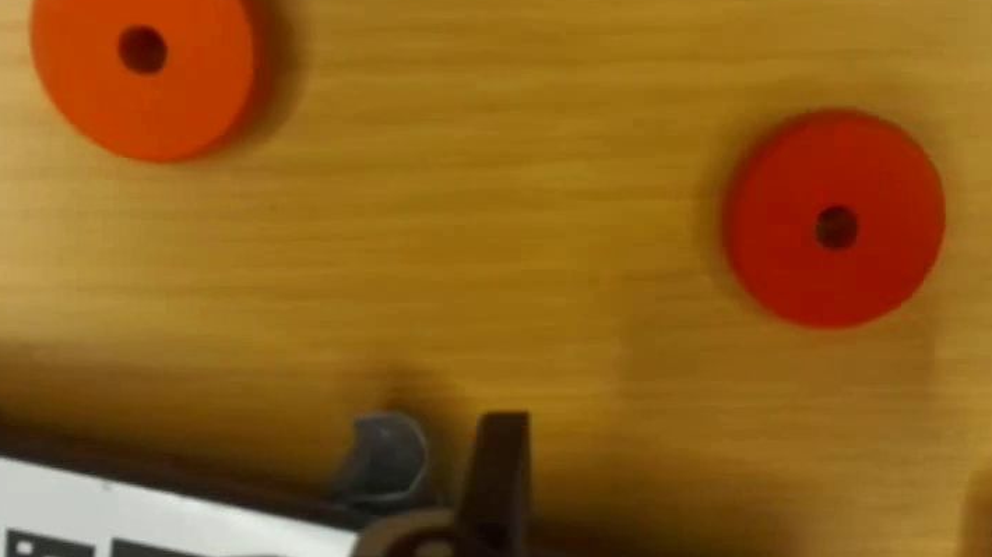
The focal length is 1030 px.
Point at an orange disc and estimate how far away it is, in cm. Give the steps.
Pixel: (147, 28)
Edge pixels: (31, 43), (263, 43)
Size in the image = 263 - 31 = 232 px
Real size ~ 3.7 cm
Distance from the camera = focal length * real size / size in the image = 1030 * 3.7 / 232 = 16.4 cm
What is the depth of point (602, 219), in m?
0.18
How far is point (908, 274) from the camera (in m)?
0.17
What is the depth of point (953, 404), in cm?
19.1
